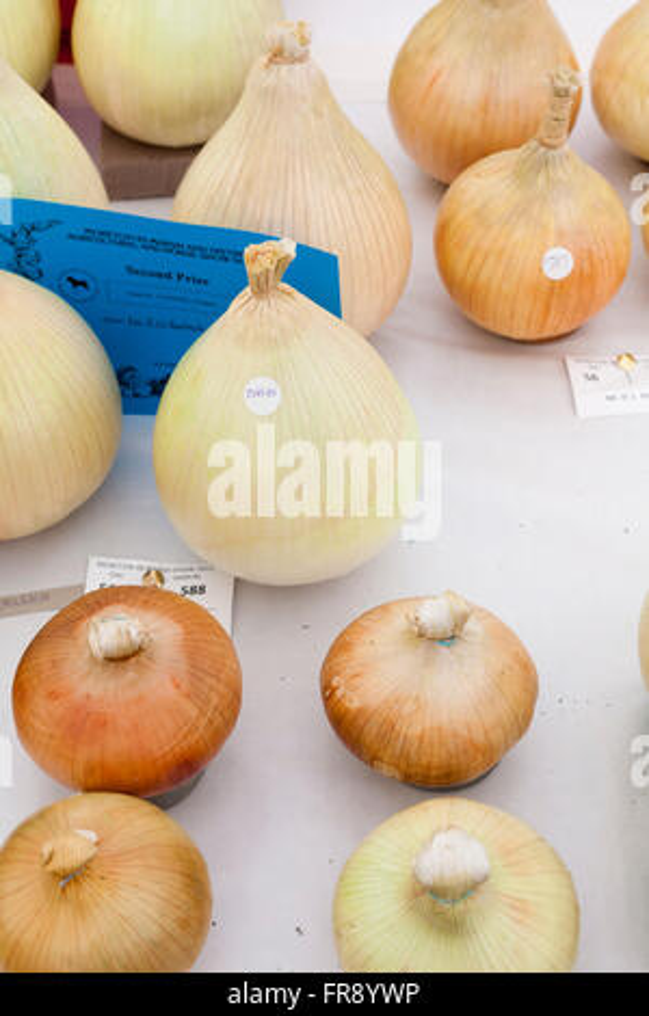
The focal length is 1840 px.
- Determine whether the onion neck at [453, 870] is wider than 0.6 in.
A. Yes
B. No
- A
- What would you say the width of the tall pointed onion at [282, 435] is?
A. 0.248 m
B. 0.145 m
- B
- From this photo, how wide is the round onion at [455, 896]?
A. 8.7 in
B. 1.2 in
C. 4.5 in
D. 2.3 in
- C
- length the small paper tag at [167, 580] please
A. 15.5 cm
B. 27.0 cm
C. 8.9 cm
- C
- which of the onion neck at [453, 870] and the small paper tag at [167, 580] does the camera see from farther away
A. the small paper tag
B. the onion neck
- A
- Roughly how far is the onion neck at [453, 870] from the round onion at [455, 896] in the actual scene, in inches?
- 0.6 in.
